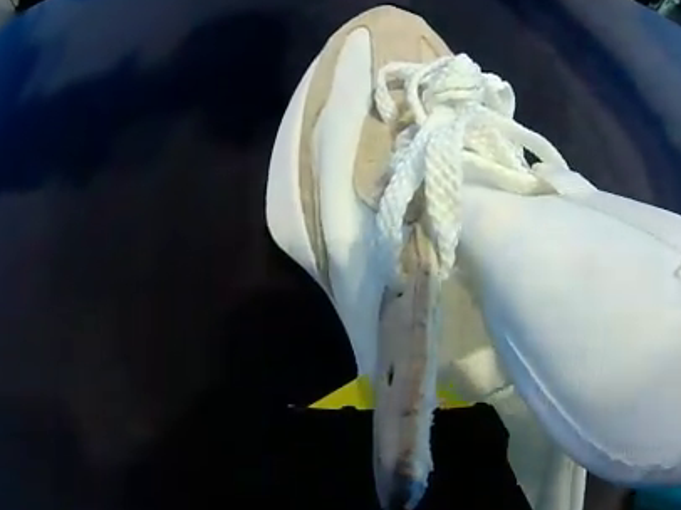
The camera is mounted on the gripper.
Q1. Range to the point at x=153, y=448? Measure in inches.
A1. 6.9 in

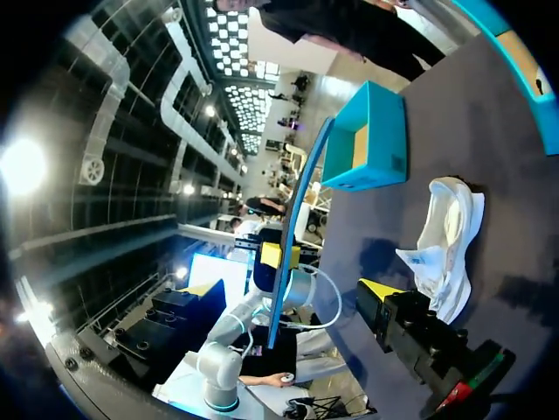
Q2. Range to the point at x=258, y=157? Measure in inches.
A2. 286.4 in

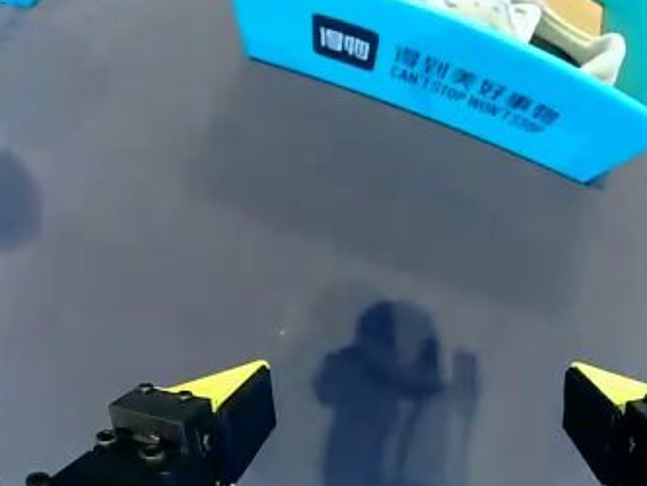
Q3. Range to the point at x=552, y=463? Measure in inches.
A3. 12.0 in

